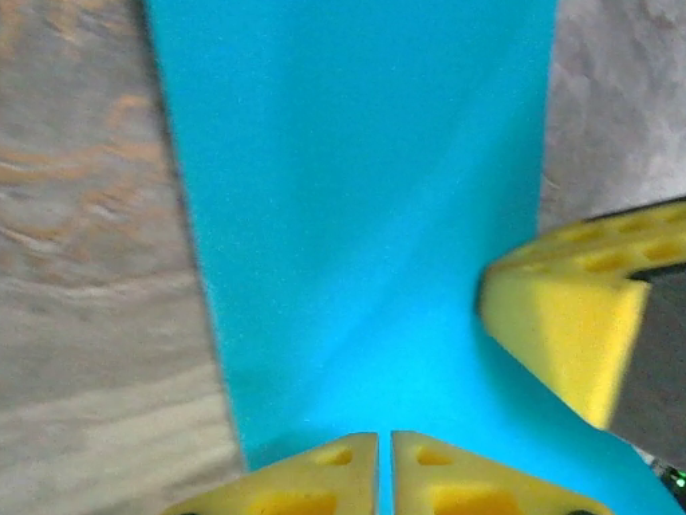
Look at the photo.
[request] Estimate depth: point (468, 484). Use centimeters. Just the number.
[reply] 6.9
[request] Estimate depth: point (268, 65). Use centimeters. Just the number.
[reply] 7.6
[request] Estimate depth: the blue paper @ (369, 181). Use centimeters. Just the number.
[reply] 9.6
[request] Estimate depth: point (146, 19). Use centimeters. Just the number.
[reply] 6.5
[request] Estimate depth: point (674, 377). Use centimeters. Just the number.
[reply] 10.3
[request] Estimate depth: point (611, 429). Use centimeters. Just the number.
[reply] 11.1
